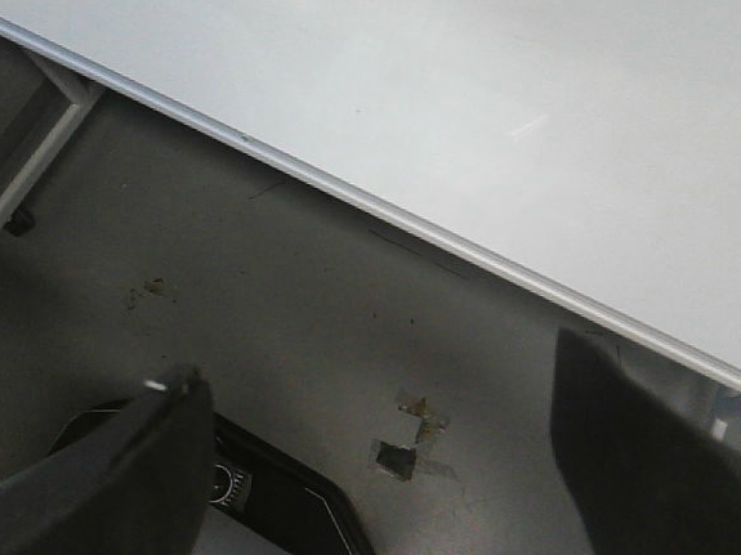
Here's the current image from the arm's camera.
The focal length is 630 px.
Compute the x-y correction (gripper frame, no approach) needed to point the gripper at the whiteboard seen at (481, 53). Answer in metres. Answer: It's 0.059 m right and 0.037 m up in the gripper's frame.
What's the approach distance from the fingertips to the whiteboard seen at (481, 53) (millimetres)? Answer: 298 mm forward.
